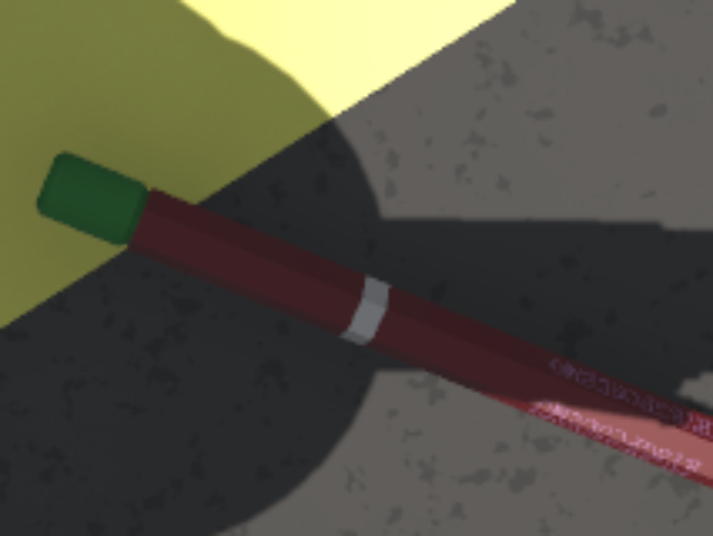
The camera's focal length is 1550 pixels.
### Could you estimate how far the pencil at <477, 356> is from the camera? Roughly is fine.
The pencil at <477, 356> sits about 20 centimeters away.

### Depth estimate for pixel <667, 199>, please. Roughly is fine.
Maybe 21 centimeters.

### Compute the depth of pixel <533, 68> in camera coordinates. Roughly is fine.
The camera is 20 centimeters from pixel <533, 68>.

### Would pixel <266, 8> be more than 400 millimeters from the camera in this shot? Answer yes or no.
No

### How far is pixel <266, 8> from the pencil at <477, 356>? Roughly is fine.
I get 5 centimeters.

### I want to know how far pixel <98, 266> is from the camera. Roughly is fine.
It's roughly 20 centimeters from the lens.

